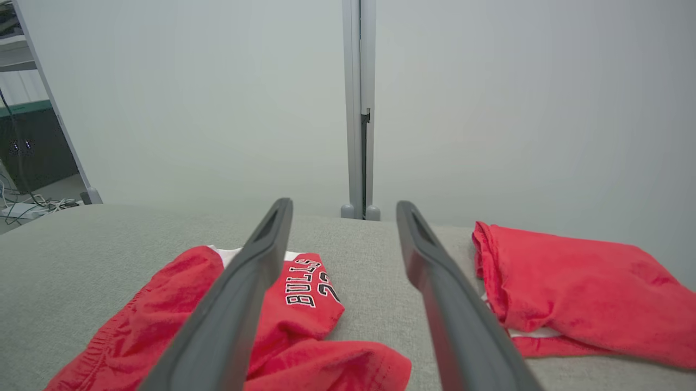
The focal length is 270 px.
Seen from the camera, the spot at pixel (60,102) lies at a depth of 83 cm.
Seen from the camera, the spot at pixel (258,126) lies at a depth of 71 cm.
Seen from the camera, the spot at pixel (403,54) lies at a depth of 57 cm.
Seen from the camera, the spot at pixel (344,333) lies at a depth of 24 cm.
